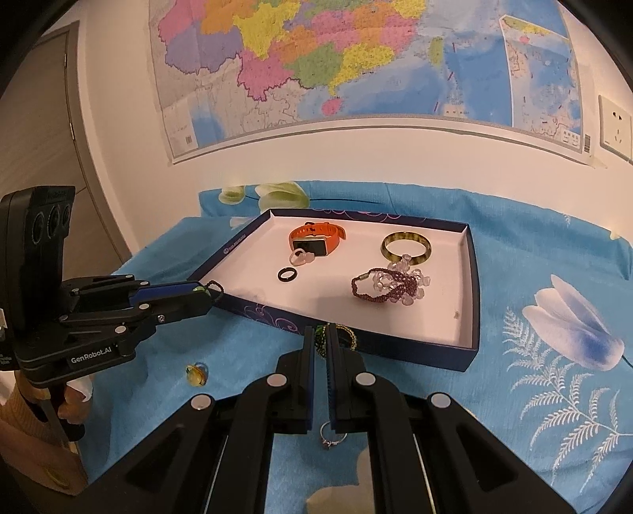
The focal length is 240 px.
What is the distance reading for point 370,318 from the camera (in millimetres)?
212

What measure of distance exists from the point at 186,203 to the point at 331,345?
0.709 metres

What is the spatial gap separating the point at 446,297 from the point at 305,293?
0.472 ft

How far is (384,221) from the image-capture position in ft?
1.000

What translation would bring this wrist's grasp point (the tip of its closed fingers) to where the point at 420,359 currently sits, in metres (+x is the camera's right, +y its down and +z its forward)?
(0.075, 0.027, 0.032)

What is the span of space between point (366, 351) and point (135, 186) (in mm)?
1056

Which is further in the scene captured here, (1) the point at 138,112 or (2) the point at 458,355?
(1) the point at 138,112

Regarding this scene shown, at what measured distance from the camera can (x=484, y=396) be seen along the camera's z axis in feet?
0.425

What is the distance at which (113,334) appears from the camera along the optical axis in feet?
0.292

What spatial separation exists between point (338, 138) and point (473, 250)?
0.879 ft

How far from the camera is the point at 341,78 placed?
10.90 inches

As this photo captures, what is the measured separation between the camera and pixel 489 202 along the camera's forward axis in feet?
0.919

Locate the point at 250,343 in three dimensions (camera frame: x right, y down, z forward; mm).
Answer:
(-62, 64, 212)

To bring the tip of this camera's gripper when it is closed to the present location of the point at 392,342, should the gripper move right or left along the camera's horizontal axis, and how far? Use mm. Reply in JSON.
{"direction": "right", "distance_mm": 51}

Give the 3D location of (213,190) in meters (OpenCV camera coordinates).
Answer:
(-0.255, -0.202, 0.528)

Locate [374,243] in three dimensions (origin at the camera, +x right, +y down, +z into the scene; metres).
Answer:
(0.071, -0.038, 0.301)

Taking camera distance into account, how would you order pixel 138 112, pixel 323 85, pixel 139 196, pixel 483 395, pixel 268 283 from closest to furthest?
pixel 483 395 < pixel 268 283 < pixel 323 85 < pixel 138 112 < pixel 139 196

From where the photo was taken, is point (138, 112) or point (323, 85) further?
point (138, 112)

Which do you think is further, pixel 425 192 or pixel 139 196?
pixel 139 196

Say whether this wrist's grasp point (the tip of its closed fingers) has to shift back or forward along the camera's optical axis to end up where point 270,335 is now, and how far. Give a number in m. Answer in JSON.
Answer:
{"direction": "forward", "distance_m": 0.086}

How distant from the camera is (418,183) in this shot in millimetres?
334

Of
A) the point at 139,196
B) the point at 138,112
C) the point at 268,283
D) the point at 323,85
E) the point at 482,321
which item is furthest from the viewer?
the point at 139,196

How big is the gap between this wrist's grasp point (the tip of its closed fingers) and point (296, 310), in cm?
10.8

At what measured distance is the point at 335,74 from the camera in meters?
0.276

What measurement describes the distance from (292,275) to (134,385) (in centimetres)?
22.0

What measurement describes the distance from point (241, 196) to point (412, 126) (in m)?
0.364

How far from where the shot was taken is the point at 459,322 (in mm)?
186
